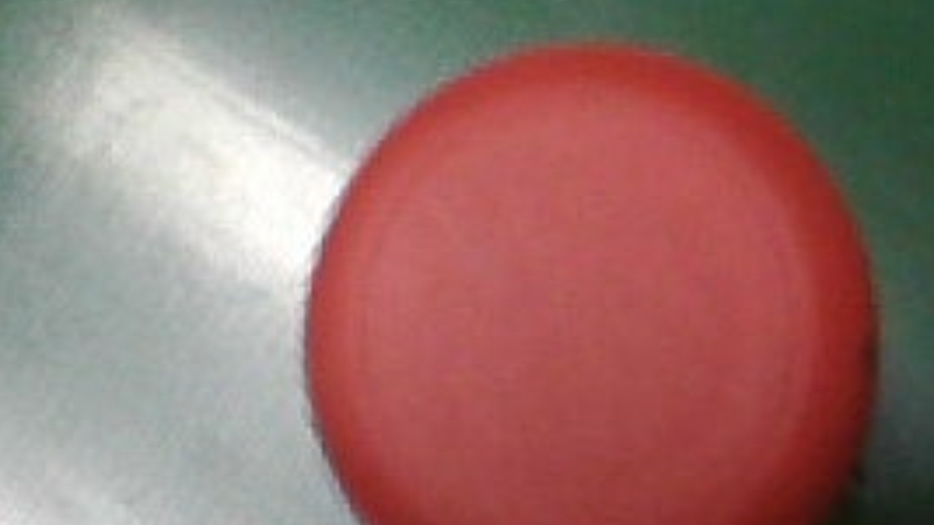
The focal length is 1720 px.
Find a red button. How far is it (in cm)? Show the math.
Location: (589, 306)
Opposite edges: (309, 343), (872, 343)
Apparent size = 872 - 309 = 563 px
Real size ≈ 3.5 cm
Depth = focal length * real size / apparent size = 1720 * 3.5 / 563 = 10.7 cm
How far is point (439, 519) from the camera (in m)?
0.104
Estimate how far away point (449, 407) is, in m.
0.106
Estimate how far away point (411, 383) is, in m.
0.106
